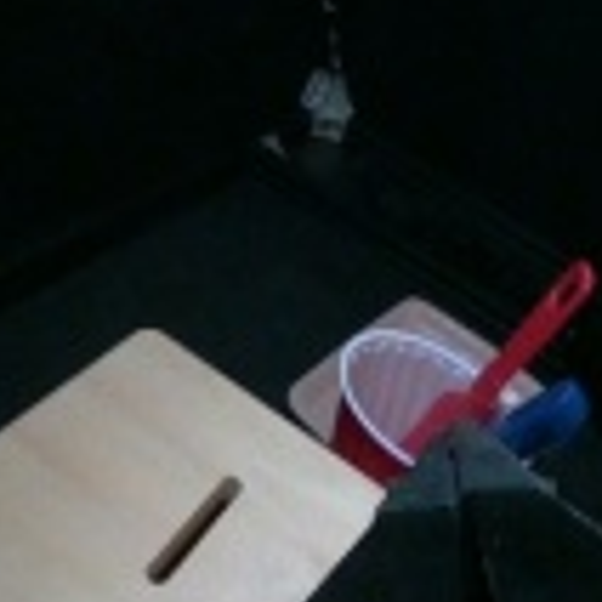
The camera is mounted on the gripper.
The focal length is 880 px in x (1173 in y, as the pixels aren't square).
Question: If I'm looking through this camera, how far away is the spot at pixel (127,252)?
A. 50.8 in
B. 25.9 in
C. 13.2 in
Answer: B

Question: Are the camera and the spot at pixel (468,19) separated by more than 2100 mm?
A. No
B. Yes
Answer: A

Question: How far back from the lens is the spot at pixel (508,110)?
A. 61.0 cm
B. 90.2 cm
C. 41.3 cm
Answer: B

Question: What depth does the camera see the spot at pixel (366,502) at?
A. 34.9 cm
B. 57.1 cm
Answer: A

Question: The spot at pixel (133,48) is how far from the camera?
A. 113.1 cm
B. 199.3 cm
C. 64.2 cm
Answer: C

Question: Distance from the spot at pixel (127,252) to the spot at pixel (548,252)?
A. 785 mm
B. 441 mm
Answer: B

